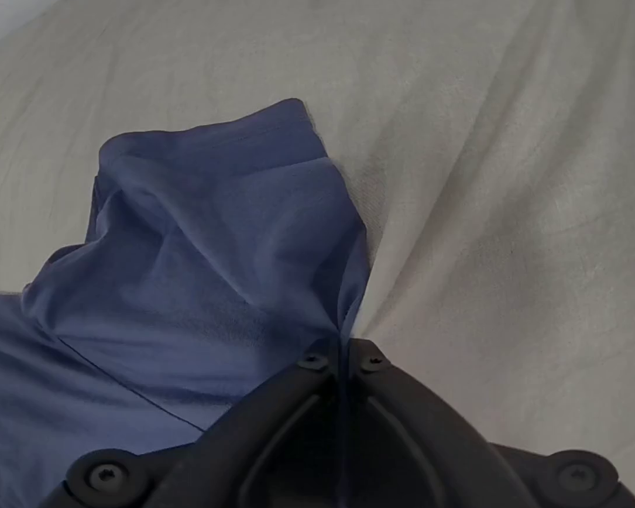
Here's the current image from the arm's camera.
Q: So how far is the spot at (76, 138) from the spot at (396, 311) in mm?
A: 279 mm
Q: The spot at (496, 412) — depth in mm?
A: 117 mm
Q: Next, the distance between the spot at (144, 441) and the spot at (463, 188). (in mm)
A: 202 mm
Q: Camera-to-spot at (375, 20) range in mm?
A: 216 mm
